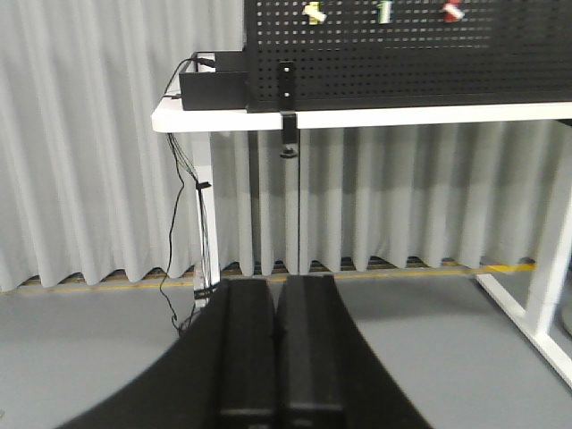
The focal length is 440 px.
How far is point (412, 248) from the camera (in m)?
1.857
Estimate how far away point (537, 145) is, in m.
1.649
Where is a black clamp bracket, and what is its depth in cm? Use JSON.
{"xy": [287, 76], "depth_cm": 82.2}
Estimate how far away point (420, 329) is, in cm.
152.8
